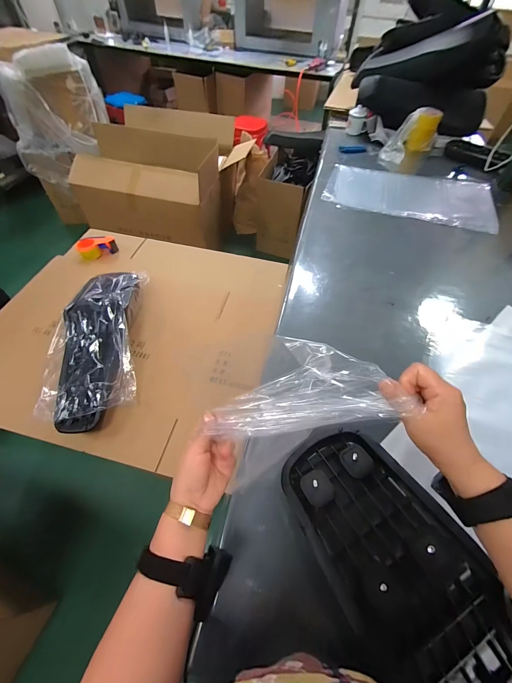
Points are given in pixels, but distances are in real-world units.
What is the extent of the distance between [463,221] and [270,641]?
1375 millimetres

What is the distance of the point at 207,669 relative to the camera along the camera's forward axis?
0.37 m

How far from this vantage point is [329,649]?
39.6cm

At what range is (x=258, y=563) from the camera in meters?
0.44

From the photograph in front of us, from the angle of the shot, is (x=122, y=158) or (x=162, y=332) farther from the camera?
(x=122, y=158)

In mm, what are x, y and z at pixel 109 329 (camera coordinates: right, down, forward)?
(-462, -39, 867)

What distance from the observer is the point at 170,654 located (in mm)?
268

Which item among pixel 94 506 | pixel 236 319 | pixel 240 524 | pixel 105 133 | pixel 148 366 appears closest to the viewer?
pixel 240 524

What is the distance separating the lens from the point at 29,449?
1.04 m

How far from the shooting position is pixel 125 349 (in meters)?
0.84

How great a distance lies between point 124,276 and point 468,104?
5.958 ft

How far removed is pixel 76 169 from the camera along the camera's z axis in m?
1.53

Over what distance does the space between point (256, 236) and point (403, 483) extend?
1844mm

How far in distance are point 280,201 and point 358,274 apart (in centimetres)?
122.9

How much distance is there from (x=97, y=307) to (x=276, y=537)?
82.2 centimetres

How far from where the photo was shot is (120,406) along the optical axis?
0.81 meters

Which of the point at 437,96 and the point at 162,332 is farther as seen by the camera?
the point at 437,96

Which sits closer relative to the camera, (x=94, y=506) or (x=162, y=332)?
(x=162, y=332)

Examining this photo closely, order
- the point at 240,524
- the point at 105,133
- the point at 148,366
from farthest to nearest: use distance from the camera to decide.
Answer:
1. the point at 105,133
2. the point at 148,366
3. the point at 240,524

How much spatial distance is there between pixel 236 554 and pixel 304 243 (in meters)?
0.85

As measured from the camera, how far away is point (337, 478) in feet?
1.50

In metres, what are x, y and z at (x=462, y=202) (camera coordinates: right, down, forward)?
(0.835, -0.565, 1.112)

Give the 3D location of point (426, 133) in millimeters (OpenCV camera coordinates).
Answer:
(789, -964, 1273)
